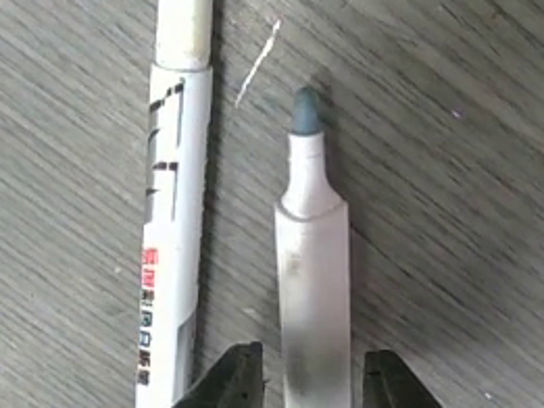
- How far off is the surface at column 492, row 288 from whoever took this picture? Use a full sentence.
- The distance between the lens and the surface at column 492, row 288 is 14.4 cm.
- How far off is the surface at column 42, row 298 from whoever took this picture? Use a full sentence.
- The distance between the lens and the surface at column 42, row 298 is 16.3 cm.
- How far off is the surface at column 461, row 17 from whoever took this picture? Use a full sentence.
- The distance between the lens and the surface at column 461, row 17 is 12.9 cm.
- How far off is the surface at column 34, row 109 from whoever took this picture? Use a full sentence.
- The distance between the lens and the surface at column 34, row 109 is 14.9 cm.
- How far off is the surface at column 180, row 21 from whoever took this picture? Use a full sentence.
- The distance between the lens and the surface at column 180, row 21 is 12.9 cm.
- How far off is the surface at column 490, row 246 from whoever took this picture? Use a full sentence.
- The distance between the lens and the surface at column 490, row 246 is 14.2 cm.
